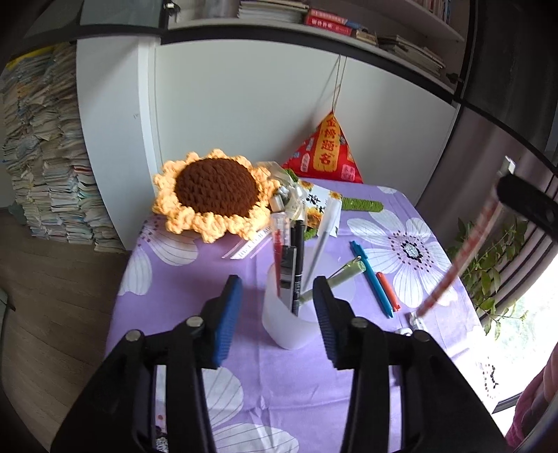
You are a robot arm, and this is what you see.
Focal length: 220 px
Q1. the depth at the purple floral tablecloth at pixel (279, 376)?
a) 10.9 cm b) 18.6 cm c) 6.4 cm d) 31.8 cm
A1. b

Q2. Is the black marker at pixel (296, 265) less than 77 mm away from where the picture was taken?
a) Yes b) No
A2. b

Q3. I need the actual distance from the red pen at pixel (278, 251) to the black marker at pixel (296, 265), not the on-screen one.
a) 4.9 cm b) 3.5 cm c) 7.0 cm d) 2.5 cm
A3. d

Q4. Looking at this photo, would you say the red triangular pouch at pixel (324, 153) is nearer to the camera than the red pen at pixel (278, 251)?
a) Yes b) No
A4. b

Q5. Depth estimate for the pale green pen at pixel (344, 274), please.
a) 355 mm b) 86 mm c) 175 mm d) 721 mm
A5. c

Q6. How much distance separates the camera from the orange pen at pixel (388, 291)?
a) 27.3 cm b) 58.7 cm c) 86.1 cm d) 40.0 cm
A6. a

